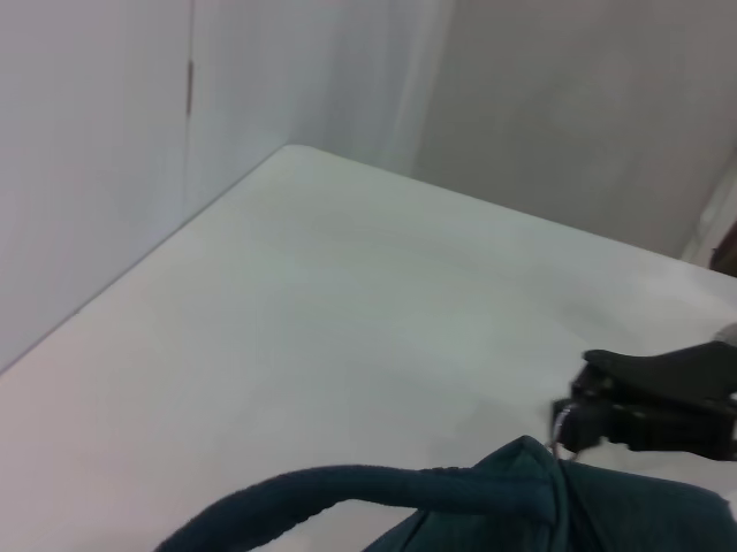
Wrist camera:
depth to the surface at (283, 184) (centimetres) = 71.3
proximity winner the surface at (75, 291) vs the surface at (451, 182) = surface at (75, 291)
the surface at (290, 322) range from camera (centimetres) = 54.3
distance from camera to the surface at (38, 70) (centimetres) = 37.4
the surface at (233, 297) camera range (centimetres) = 55.3
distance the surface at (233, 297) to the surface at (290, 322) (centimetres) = 5.1
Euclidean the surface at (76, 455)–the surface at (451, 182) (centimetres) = 139.5
